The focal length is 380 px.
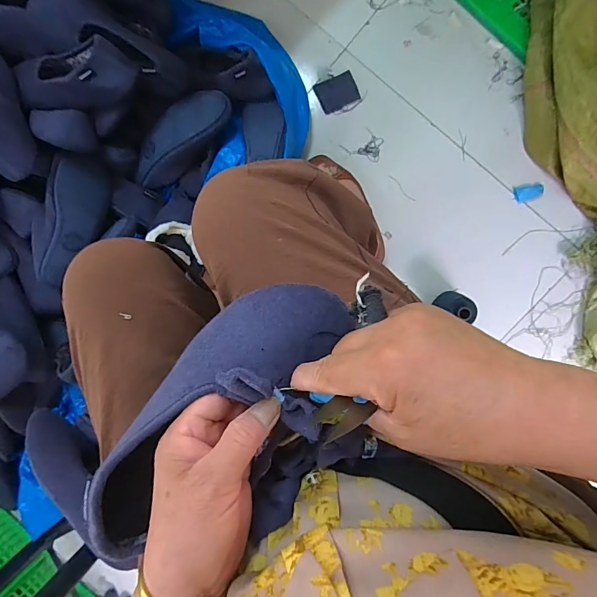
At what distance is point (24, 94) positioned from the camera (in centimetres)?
65.4

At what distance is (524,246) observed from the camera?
743 millimetres

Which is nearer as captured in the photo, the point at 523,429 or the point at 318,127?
the point at 523,429

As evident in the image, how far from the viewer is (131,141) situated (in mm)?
727

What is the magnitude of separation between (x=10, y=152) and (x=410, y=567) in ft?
2.452

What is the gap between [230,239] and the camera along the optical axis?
1.006 feet

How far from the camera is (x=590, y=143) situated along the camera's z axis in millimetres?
650

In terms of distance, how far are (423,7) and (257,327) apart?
0.803m

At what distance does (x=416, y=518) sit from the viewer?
242mm

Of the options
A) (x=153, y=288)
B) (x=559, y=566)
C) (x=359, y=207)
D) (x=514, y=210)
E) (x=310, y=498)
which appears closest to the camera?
(x=559, y=566)

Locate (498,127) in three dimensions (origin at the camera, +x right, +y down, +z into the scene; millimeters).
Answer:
(385, -328, 740)

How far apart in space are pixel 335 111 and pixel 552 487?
0.718 m

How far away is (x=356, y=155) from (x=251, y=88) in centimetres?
23.3

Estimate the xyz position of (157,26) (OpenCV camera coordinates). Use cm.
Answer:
(-25.0, -48.3, 68.5)

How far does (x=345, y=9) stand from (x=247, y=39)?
0.766 ft

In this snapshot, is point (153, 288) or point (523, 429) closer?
point (523, 429)

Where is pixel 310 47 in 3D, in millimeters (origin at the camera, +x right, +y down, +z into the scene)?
(23, -500, 765)

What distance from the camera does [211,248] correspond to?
31.8 cm

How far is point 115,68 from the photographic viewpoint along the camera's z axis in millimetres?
626

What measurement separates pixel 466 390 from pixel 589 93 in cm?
70.3

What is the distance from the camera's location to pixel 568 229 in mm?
740

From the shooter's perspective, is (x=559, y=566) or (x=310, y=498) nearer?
(x=559, y=566)

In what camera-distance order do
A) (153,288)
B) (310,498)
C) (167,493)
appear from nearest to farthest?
(167,493)
(310,498)
(153,288)
